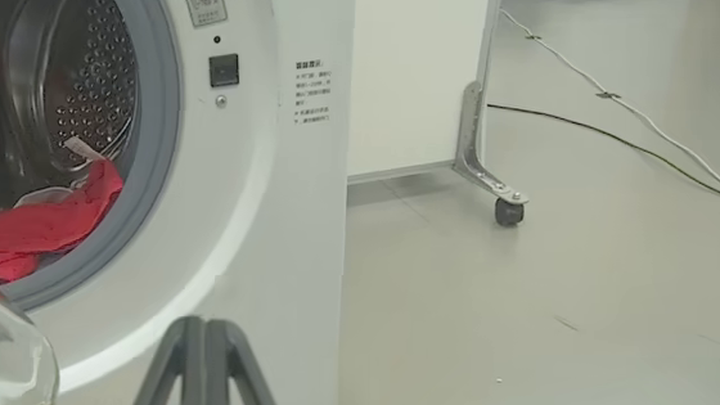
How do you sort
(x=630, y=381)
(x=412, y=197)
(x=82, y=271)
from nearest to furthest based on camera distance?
1. (x=82, y=271)
2. (x=630, y=381)
3. (x=412, y=197)

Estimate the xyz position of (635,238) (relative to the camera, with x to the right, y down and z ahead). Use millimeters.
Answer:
(469, 69, 1214)

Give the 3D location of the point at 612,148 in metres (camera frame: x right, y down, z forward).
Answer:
(0.559, -0.114, 1.599)

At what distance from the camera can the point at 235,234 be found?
467 millimetres

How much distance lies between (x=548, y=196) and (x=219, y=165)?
1.018 metres

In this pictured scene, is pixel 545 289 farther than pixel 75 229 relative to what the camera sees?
Yes

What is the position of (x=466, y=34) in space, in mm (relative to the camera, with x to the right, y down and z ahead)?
(175, -287, 1193)

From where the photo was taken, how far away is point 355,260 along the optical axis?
3.570 ft

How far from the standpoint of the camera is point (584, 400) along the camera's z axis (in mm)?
824

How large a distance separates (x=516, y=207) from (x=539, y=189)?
184mm

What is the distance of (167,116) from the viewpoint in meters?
0.417

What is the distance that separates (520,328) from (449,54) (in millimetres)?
509

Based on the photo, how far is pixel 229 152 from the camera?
1.475ft

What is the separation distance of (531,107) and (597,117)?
0.528ft

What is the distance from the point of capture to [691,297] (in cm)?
105.5

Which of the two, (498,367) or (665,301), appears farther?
(665,301)

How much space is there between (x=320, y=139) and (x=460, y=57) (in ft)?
2.631

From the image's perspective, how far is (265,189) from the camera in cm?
45.7

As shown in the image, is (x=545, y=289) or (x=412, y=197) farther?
(x=412, y=197)

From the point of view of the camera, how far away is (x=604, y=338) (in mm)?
942

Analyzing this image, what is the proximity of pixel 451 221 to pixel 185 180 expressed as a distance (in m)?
0.845

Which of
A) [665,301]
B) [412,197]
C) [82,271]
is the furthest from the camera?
[412,197]

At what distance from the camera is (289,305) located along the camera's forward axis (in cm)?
51.4
